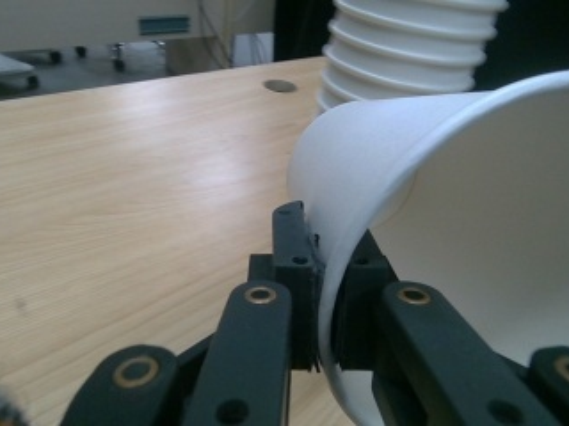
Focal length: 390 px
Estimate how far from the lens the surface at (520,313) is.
14.5 cm

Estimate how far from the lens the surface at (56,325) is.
21.9 cm

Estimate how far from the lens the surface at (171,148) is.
38.8 cm

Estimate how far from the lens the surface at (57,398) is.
18.8 cm

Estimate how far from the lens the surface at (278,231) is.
9.4 cm

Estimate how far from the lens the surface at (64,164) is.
34.2 cm

